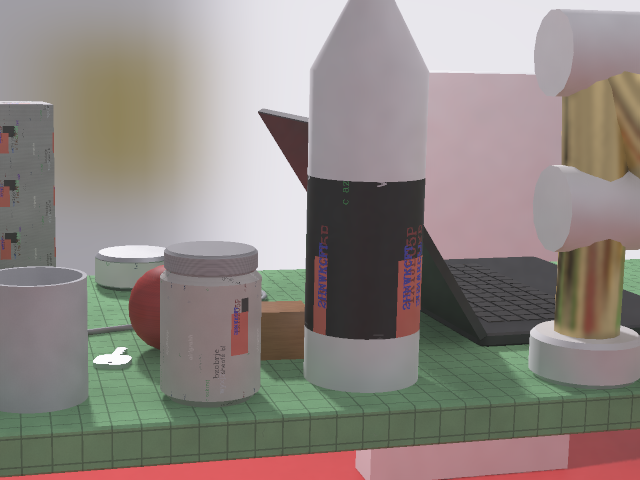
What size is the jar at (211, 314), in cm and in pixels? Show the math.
Real size ≈ 11.8 cm
Edge pixels: (211, 241), (211, 407)
Size in the image = 407 - 241 = 166 px
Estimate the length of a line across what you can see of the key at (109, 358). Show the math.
Real size ≈ 2.8 cm
Edge pixels: (95, 358), (131, 358)
Size in the image = 131 - 95 = 36 px
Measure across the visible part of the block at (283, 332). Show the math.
Real size ≈ 4.9 cm
Edge pixels: (283, 301), (283, 359)
Size in the image = 359 - 301 = 58 px
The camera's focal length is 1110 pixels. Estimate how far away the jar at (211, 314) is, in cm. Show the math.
Distance = focal length * real size / size in the image = 1110 * 11.8 / 166 = 78.9 cm
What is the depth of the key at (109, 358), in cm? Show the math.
Distance = focal length * real size / size in the image = 1110 * 2.8 / 36 = 86.3 cm
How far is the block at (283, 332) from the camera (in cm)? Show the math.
Distance = focal length * real size / size in the image = 1110 * 4.9 / 58 = 93.8 cm
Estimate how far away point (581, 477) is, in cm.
313.4
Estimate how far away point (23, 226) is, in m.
1.11
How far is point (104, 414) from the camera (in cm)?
74.8
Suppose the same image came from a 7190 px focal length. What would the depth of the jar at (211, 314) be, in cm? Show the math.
Distance = focal length * real size / size in the image = 7190 * 11.8 / 166 = 511.1 cm
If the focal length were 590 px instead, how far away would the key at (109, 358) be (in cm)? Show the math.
Distance = focal length * real size / size in the image = 590 * 2.8 / 36 = 45.9 cm
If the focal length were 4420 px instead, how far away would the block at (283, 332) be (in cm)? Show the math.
Distance = focal length * real size / size in the image = 4420 * 4.9 / 58 = 373.4 cm
